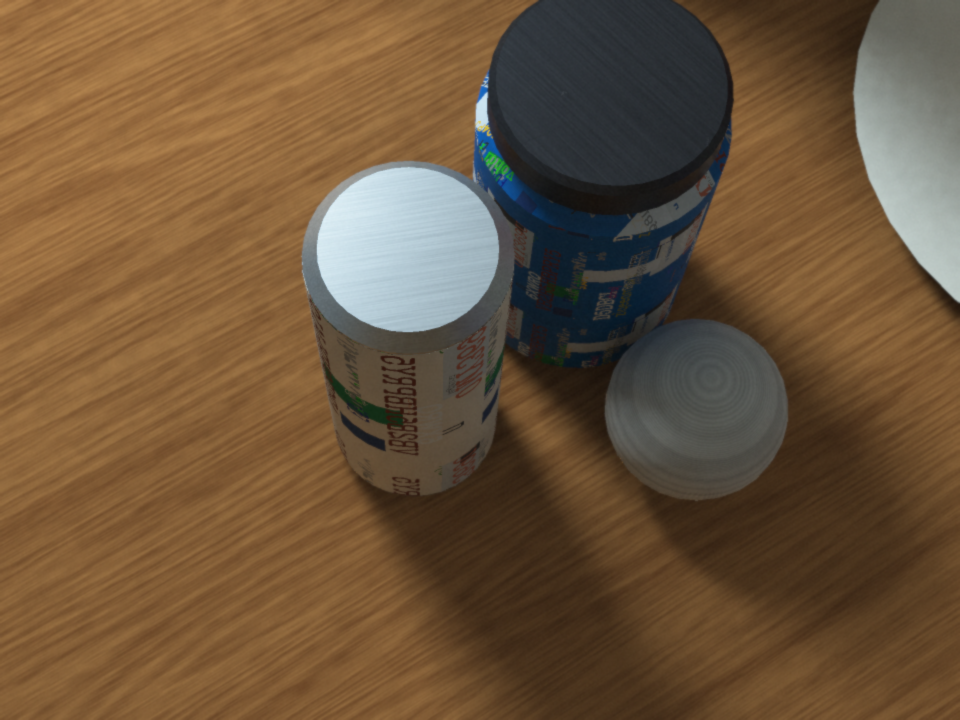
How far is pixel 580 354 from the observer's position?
18.88 inches

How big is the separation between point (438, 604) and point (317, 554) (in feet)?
0.138

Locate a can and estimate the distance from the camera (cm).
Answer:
(410, 321), 35.7 cm

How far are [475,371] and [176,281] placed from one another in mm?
159

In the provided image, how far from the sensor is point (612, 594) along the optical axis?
18.49 inches

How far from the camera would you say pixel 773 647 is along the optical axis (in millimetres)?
465

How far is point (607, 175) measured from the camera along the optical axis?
15.05 inches

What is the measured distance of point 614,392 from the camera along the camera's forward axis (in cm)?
45.4

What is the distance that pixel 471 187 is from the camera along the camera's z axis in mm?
372

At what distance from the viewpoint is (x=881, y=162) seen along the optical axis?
513mm

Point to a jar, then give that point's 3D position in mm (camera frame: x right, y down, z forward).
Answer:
(601, 167), at (32, -50, 383)

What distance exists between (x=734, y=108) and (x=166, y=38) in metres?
0.209

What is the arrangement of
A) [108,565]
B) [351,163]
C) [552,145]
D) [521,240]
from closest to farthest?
[552,145] → [521,240] → [108,565] → [351,163]

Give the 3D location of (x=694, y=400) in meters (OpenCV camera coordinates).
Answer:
(0.063, 0.012, 0.435)

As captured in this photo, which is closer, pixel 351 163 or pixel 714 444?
pixel 714 444

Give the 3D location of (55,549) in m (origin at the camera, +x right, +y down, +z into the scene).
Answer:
(-0.135, 0.060, 0.470)

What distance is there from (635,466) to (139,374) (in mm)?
169

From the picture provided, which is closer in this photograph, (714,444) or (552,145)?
(552,145)

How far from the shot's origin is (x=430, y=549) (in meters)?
0.473
